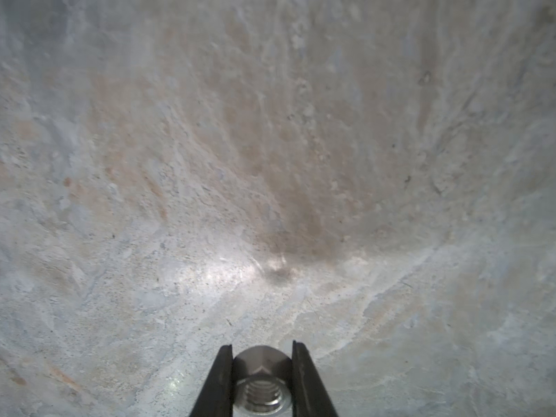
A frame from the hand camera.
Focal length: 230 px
In camera coordinates, the spot at (493,11) has a depth of 10 centimetres.
The actual distance between the spot at (501,218) and the spot at (252,386) is close to 13 centimetres.
The spot at (501,218) has a depth from the camera of 12 centimetres.
The range from the camera to the spot at (307,117) is 11 centimetres.
Along the camera's viewing axis, the spot at (5,223) is 13 centimetres out.
Depth-wise, of the spot at (252,386) and the spot at (195,149), the nearer is the spot at (252,386).
